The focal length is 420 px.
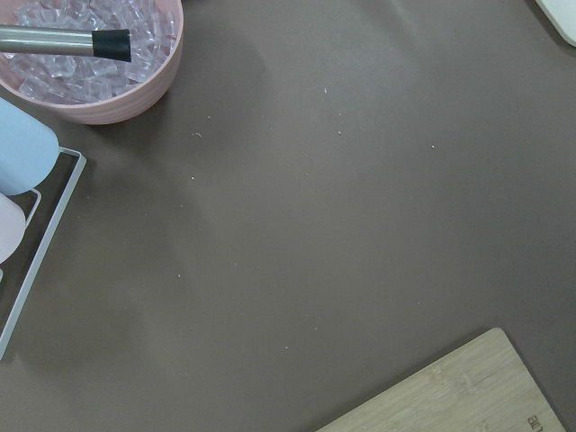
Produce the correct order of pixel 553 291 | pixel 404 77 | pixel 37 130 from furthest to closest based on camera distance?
pixel 404 77 → pixel 553 291 → pixel 37 130

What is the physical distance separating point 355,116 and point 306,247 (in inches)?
6.83

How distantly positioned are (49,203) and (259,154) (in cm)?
23.1

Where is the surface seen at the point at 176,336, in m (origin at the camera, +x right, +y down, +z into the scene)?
(-0.111, 0.118, 0.419)

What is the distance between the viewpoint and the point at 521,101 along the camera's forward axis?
528mm

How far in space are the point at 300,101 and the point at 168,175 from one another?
0.588 feet

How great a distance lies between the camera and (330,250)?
455 mm

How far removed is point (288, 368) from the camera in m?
0.416

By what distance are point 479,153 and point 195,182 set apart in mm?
336

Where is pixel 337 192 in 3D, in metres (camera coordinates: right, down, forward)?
(0.056, -0.030, 0.475)

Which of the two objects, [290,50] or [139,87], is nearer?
[139,87]

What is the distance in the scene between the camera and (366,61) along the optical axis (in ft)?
1.738

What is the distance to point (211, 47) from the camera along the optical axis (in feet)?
1.709

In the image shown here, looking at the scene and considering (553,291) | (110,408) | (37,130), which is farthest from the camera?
(553,291)

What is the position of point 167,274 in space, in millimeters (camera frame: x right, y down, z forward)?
(-126, 59, 436)

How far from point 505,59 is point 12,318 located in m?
0.647

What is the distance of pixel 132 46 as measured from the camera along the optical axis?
0.453 m

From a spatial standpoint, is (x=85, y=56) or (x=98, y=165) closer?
(x=85, y=56)

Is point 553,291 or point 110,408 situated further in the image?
point 553,291

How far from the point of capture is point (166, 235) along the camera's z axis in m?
0.448

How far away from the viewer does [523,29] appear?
56.3cm

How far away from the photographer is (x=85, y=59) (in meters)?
0.435

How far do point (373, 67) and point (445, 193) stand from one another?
0.601ft
